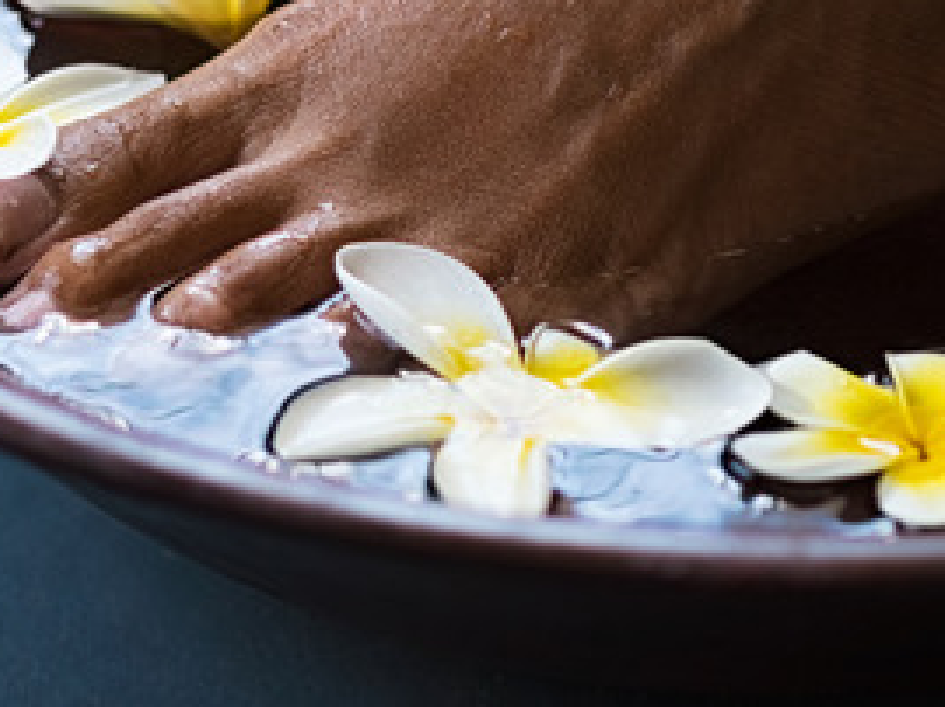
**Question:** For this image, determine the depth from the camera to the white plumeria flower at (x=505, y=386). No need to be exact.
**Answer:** 63 centimeters

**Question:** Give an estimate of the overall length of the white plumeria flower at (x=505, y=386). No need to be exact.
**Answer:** 6 centimeters

